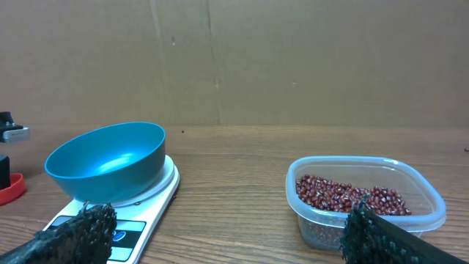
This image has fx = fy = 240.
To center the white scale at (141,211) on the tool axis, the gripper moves 5.2 inches left and 6.9 inches down.
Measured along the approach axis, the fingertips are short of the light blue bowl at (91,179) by 6.5 inches.
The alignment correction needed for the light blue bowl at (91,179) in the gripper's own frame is 6.8 inches left and 4.0 inches down.
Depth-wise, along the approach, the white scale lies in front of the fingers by 7.4 inches.
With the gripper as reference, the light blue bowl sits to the left.
